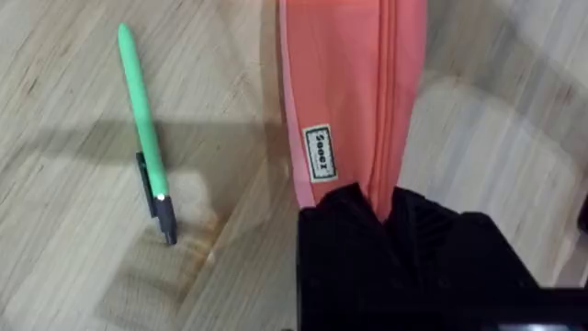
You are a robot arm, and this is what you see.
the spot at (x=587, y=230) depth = 13.5in
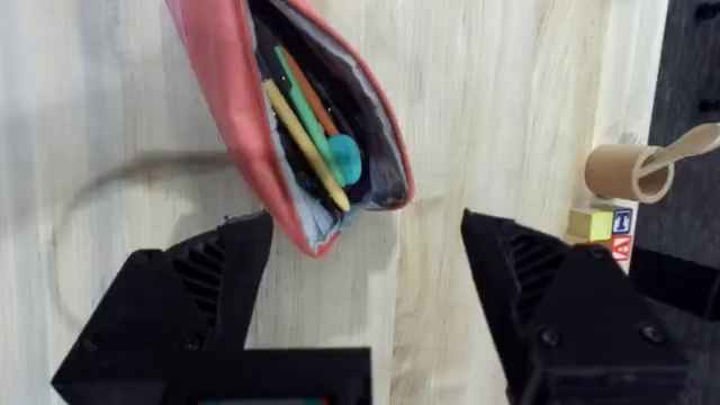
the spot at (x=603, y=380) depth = 3.9in
